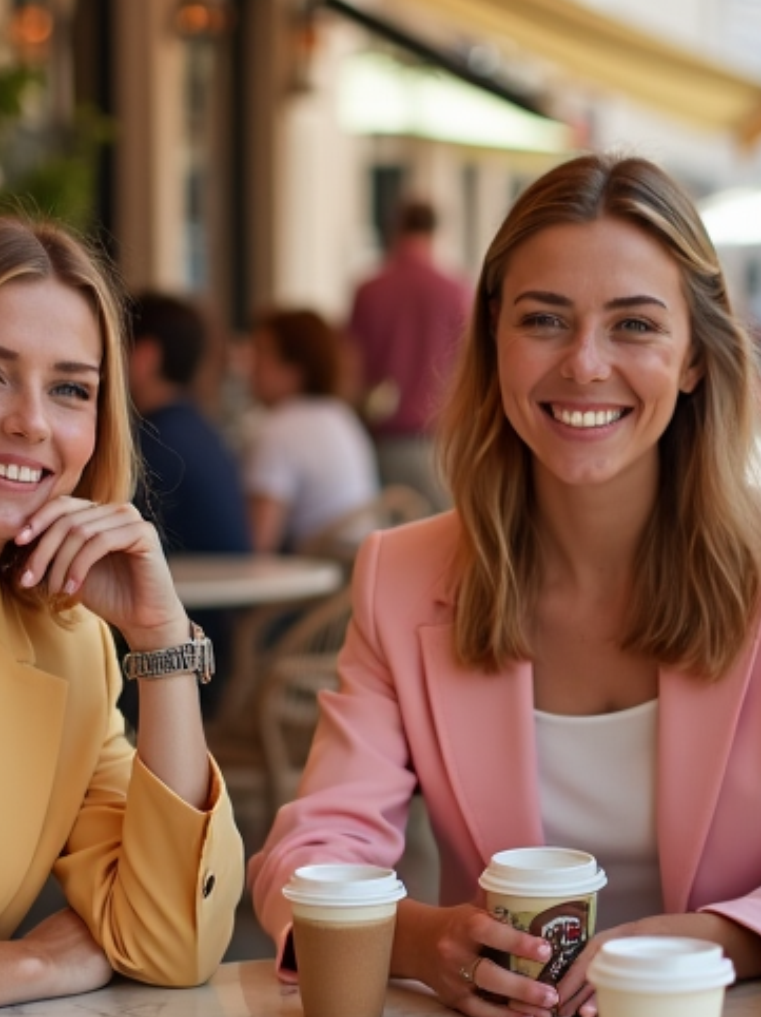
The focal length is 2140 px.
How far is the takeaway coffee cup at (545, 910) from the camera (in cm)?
184.2
